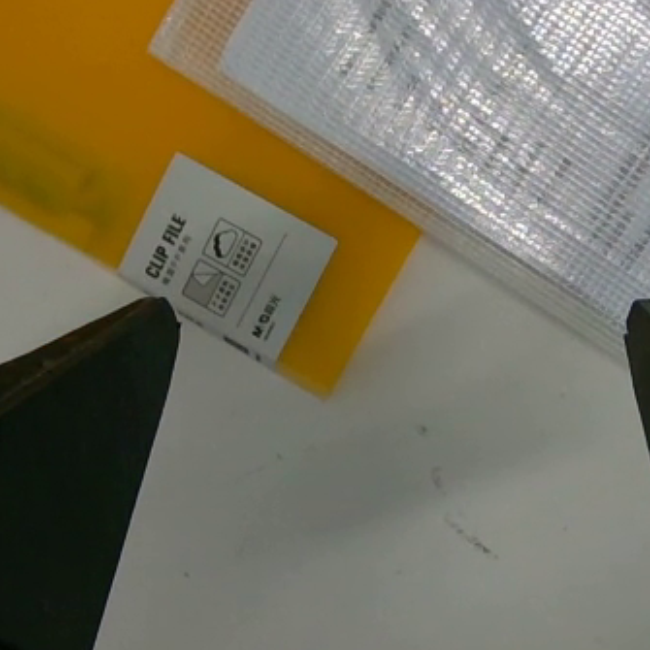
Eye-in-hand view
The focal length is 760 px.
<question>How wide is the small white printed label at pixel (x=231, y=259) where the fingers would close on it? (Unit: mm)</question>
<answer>Maybe 70mm.</answer>
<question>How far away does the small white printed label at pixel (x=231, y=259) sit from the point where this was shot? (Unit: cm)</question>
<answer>28.7cm, roughly.</answer>
